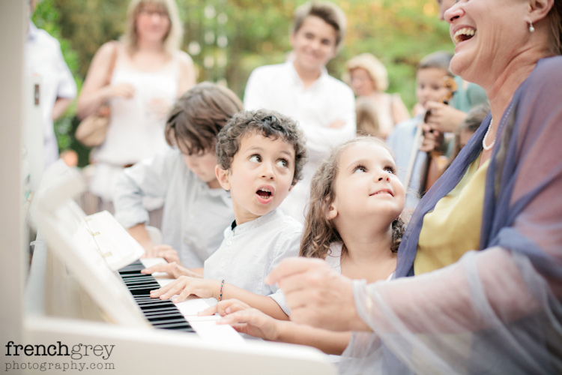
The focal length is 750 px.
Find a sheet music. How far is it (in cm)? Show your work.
Pixel: (112, 240)
Endpoints: (89, 215), (131, 262)
Apparent size = sqrt((131 - 89)^2 + (262 - 215)^2) = 63 px
Real size: about 18.4 cm
Depth = focal length * real size / apparent size = 750 * 18.4 / 63 = 219.0 cm
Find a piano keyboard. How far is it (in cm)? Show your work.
Pixel: (150, 304)
Endpoints: (124, 267), (186, 331)
Apparent size = sqrt((186 - 124)^2 + (331 - 267)^2) = 89 px
Real size: about 26.8 cm
Depth = focal length * real size / apparent size = 750 * 26.8 / 89 = 225.8 cm
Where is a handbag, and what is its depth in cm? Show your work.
Pixel: (97, 118)
Endpoints: (88, 146), (116, 42)
Apparent size = sqrt((116 - 88)^2 + (146 - 42)^2) = 108 px
Real size: about 61.4 cm
Depth = focal length * real size / apparent size = 750 * 61.4 / 108 = 426.4 cm
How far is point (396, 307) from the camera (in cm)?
183.3
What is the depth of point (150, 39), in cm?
441.5
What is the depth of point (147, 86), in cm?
433.1
